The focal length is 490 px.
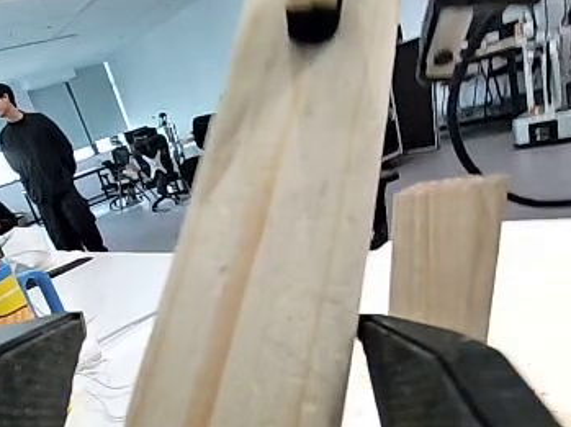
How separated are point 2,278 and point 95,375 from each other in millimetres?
209

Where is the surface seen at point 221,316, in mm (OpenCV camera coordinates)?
(-12, 20, 95)

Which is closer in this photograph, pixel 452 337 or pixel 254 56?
pixel 452 337

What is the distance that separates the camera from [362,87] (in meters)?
0.122

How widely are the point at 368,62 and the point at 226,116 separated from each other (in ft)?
0.115

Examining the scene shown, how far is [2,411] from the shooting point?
6.0 cm

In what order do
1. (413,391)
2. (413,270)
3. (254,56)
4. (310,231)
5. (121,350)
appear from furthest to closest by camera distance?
(121,350) → (413,270) → (254,56) → (310,231) → (413,391)

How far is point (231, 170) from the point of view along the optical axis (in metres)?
0.111

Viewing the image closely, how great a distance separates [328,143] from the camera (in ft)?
0.375

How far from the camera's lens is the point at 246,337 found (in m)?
0.093

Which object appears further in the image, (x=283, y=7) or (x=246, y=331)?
(x=283, y=7)

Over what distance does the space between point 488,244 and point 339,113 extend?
0.100 meters

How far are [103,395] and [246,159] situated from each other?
1.975 ft

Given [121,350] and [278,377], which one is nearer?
[278,377]

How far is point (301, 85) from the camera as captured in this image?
12.1 cm

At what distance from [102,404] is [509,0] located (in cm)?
59.2

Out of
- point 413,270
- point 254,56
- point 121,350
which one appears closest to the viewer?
point 254,56

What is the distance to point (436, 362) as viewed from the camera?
0.230 feet

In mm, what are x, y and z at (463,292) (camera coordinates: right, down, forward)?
(66, 30, 193)

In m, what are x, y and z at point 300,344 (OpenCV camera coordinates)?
(0.003, 0.025, 0.093)

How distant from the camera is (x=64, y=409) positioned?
0.261 ft

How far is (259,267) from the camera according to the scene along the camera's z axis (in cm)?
10.0
